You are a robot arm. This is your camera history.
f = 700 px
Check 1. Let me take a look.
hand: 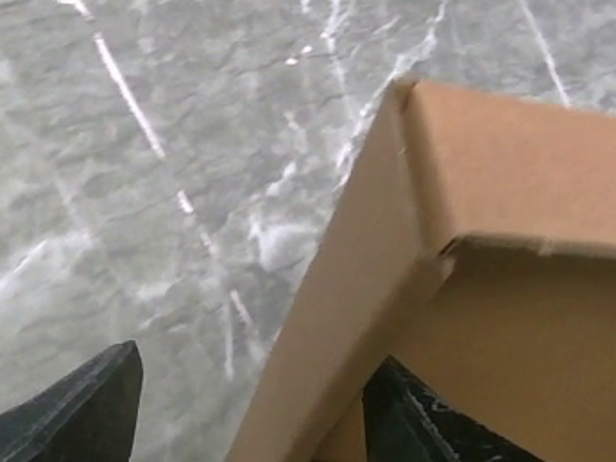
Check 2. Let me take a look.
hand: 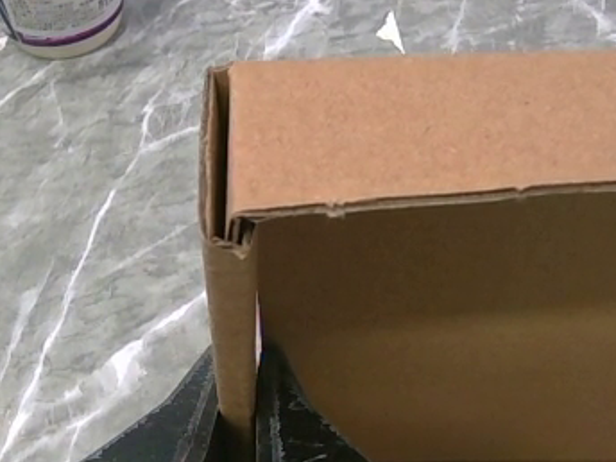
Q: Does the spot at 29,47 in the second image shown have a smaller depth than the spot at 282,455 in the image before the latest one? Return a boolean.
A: False
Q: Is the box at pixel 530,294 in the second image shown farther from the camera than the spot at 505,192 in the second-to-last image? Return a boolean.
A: True
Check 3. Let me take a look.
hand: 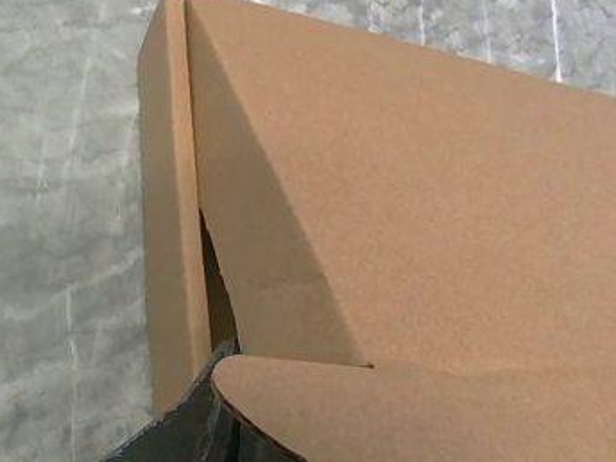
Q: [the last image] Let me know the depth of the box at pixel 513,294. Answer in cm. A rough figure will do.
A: About 13cm.
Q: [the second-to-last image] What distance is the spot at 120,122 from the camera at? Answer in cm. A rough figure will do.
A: About 29cm.
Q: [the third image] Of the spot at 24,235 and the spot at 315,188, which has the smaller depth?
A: The spot at 315,188.
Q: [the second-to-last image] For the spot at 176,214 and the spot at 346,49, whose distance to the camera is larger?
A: The spot at 346,49.
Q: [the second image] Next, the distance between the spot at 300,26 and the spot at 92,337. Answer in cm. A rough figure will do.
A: About 17cm.
